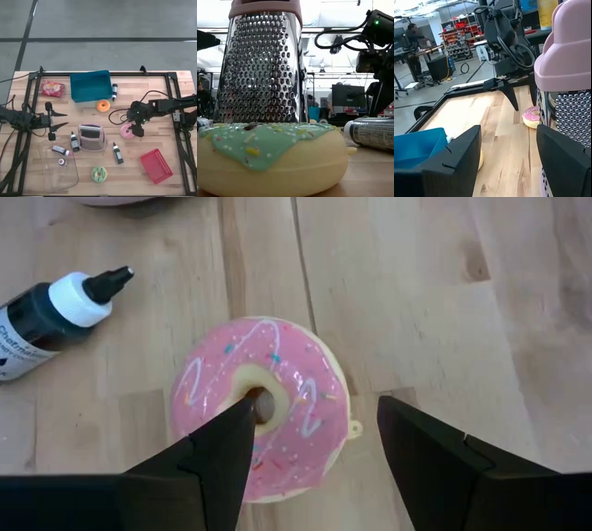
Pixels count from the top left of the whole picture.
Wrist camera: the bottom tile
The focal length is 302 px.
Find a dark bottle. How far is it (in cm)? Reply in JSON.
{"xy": [51, 322], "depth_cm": 15.6}
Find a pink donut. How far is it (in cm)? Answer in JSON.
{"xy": [264, 408], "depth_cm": 13.5}
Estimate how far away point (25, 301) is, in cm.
15.5
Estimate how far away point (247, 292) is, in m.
0.17
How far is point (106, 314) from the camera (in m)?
0.17
